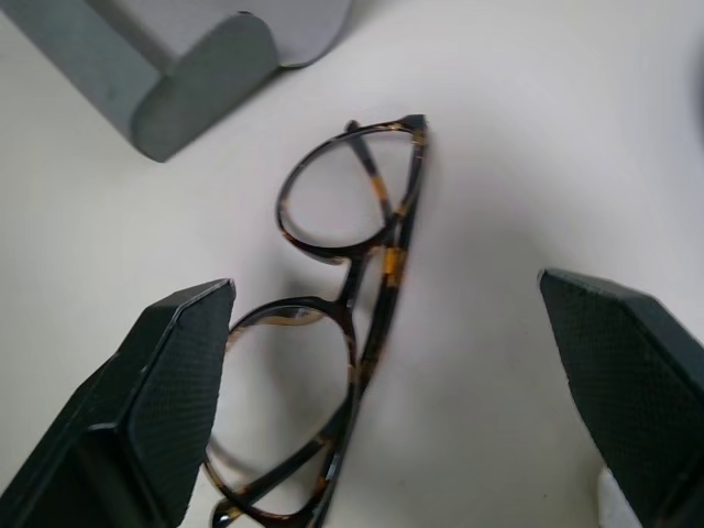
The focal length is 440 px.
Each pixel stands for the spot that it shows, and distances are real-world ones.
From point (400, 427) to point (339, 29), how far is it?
0.150m

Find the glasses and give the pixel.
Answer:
(352,275)

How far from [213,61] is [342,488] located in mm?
135

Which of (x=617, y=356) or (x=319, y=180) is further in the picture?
(x=319, y=180)

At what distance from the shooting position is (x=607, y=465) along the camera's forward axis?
0.249 ft

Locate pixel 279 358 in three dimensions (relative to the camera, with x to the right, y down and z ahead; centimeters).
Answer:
(-1.9, 2.8, 12.6)

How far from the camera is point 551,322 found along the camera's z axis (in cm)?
9.7

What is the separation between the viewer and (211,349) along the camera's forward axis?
86 mm

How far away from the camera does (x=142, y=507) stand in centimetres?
6.2

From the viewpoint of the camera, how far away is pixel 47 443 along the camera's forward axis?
0.181 ft

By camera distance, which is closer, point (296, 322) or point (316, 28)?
point (296, 322)

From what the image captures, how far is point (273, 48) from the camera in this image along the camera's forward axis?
0.153m

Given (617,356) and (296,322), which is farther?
(296,322)

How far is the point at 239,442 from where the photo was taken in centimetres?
11.8

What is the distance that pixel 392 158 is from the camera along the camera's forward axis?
151 mm

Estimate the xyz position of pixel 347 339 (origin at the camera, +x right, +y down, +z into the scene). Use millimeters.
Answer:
(0, 22, 125)

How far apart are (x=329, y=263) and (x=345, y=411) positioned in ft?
0.149

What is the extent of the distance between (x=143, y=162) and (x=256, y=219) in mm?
48
